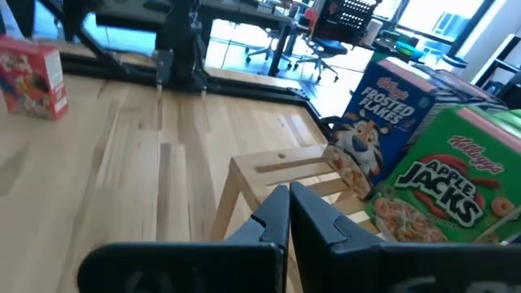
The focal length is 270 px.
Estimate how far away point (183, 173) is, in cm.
45.7
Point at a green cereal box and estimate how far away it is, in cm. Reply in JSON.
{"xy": [448, 198], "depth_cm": 19.1}
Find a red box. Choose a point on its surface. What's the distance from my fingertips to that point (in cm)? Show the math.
Where the fingertips would meet: at (291, 192), depth ≈ 10.9 cm
Red box: at (31, 74), depth ≈ 41.1 cm
Ahead = object depth - fingertip depth = 41.1 - 10.9 = 30.2 cm
Right of the fingertips ≈ -37.9 cm
Down from the fingertips ≈ -13.3 cm
Straight-line distance = √(ahead² + right² + down²) = √(30.2² + (-37.9)² + (-13.3)²) = 50.3 cm
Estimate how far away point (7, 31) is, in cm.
53.3
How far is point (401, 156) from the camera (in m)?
0.233
